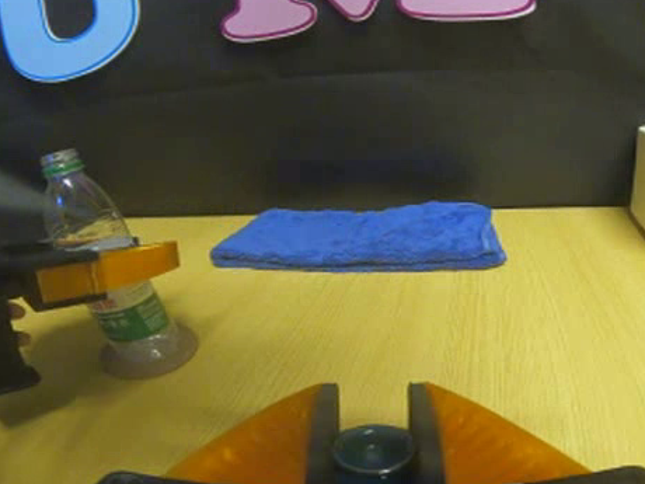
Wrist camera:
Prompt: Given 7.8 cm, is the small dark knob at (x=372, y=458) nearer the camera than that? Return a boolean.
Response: False

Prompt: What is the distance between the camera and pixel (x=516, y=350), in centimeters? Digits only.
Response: 33.5

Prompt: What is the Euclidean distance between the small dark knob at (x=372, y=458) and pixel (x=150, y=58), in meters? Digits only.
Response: 0.645

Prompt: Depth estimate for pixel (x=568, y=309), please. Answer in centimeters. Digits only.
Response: 37.6

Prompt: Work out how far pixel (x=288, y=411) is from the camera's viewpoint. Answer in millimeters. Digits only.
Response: 123

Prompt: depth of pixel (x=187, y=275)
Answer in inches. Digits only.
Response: 22.0

